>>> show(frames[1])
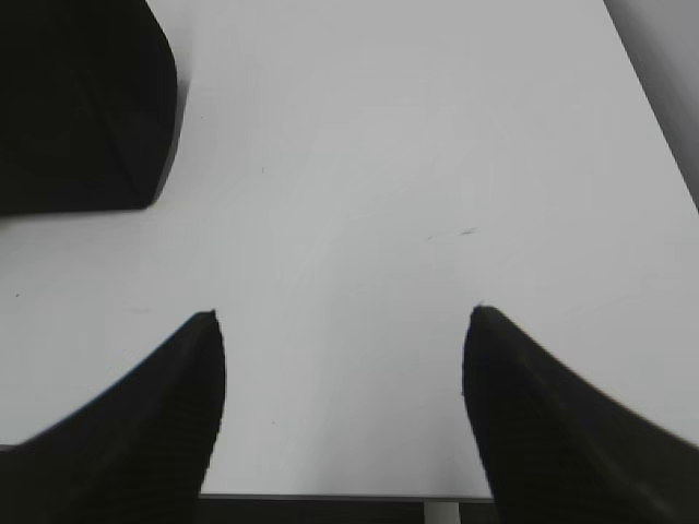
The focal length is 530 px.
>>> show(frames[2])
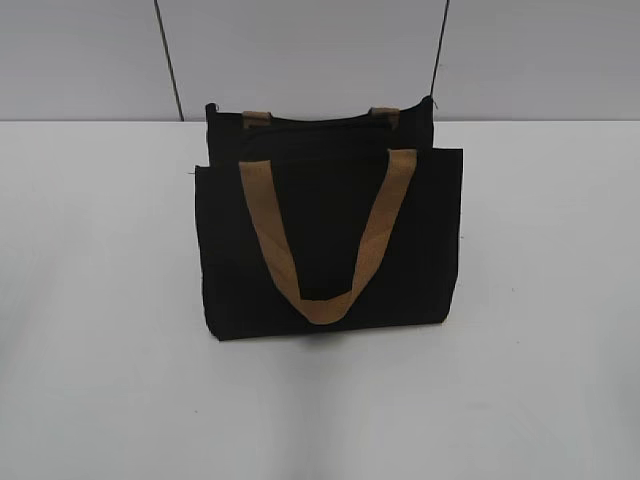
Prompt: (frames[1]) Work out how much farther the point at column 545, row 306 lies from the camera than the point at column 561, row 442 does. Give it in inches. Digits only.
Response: 10.8

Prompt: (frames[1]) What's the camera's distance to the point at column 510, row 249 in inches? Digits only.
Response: 14.7

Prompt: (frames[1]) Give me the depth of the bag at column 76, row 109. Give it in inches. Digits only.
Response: 12.0

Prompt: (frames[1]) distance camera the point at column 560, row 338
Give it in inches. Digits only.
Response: 13.2

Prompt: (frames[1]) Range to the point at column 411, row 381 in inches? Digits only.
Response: 12.9

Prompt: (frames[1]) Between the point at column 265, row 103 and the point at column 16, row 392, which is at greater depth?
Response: point at column 265, row 103

